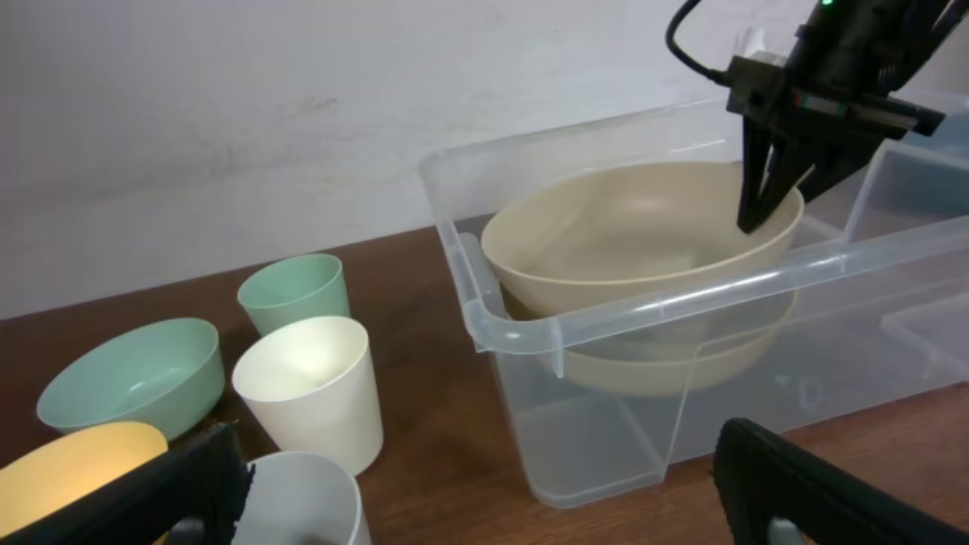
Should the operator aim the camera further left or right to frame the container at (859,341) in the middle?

right

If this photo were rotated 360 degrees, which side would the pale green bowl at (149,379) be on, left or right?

left

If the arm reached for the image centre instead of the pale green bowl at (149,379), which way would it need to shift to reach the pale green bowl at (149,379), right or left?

left

